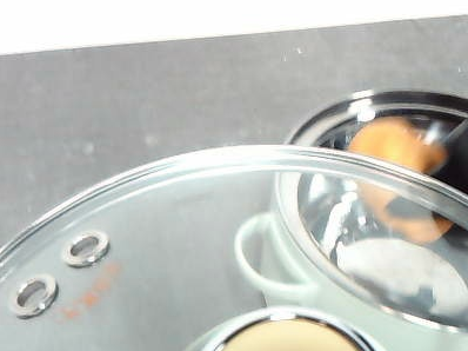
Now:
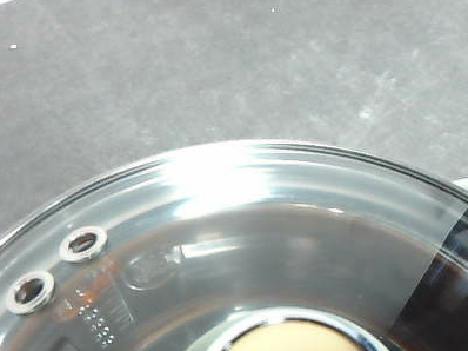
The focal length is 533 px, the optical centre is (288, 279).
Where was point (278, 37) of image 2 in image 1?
[458, 84]
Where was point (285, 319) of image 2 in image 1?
moved
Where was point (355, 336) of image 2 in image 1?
moved
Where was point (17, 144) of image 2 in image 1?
[292, 98]
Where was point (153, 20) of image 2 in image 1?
[382, 57]
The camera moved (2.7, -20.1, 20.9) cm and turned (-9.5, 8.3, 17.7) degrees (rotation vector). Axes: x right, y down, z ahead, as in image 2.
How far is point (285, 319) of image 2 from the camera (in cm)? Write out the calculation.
In image 1: it moved, so can't triangulate
Estimated depth ≈ 12.1 cm
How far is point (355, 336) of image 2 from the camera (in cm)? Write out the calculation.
In image 1: it moved, so can't triangulate
Estimated depth ≈ 12.0 cm
